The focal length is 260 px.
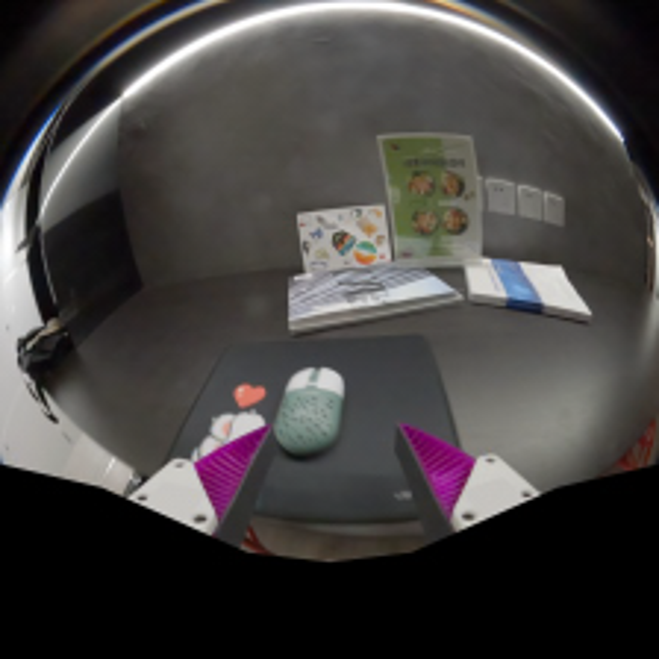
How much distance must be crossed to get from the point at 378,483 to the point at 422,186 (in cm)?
53.2

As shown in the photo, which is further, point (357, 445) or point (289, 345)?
point (289, 345)

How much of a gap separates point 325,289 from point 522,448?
42.3 cm

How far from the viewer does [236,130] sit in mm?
488

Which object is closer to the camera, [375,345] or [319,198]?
[375,345]

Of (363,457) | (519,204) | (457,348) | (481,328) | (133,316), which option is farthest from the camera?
(133,316)

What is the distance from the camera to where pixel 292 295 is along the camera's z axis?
1.618 feet

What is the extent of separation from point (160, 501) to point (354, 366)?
272mm

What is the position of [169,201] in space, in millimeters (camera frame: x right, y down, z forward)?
(-502, -397, 610)

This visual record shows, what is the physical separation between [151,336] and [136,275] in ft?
1.650

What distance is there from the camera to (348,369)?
311 millimetres

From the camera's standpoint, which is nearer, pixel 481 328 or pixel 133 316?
pixel 481 328

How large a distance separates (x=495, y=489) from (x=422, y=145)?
1.879 ft

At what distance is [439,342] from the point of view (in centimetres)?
33.7

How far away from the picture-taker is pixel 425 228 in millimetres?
507

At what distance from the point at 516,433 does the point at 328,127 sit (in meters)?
0.676

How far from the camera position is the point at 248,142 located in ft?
1.665

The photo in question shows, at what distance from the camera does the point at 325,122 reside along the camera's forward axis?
1.520 ft

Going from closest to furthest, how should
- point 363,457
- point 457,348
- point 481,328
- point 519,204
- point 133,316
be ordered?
point 363,457
point 457,348
point 481,328
point 519,204
point 133,316

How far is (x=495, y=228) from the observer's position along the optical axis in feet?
1.728

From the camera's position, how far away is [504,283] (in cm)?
41.6

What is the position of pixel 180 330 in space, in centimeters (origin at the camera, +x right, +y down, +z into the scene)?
(-29.9, 0.4, 45.6)

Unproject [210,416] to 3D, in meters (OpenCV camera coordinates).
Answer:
(-0.139, 0.102, 0.265)
